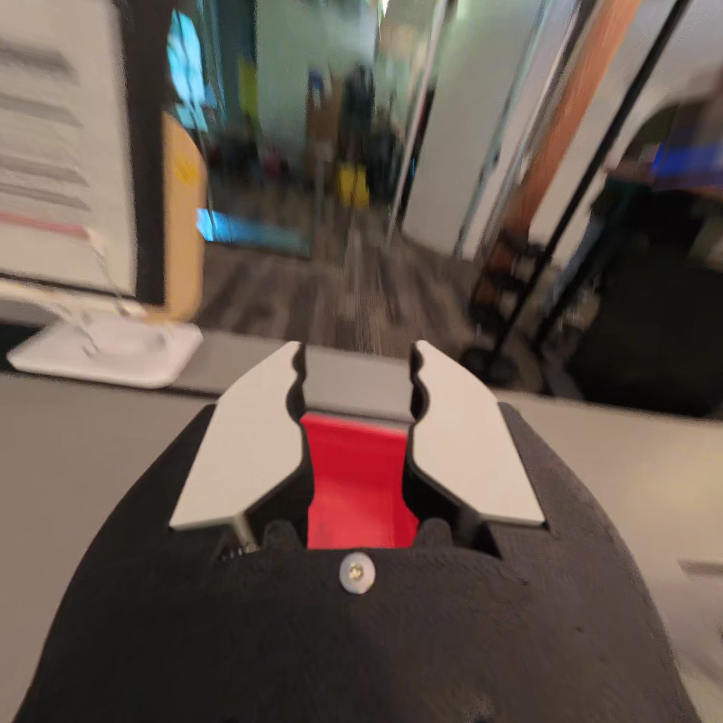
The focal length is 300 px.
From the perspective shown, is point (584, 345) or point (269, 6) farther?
point (269, 6)

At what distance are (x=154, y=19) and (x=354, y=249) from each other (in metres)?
3.335

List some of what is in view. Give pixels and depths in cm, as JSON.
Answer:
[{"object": "red bin", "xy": [354, 481], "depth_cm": 39.9}]

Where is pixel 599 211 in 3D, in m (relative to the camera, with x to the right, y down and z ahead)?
(1.532, -0.963, 1.952)

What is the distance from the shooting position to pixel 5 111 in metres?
0.320

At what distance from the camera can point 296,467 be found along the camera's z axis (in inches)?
2.85

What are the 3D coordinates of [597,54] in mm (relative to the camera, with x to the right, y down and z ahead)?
(1492, -1941, 1915)

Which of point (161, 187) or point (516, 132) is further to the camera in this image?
point (516, 132)

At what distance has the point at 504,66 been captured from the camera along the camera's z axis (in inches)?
119.70

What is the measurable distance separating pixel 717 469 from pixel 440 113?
4306 mm

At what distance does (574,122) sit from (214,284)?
279.9cm

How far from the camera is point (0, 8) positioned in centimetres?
29.3

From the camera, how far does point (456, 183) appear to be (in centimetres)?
374.6

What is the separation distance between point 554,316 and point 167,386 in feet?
7.961

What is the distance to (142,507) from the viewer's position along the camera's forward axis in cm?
6.4

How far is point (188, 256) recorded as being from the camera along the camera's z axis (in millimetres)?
383

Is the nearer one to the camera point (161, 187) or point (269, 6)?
point (161, 187)

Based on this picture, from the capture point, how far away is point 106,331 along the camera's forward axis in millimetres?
533
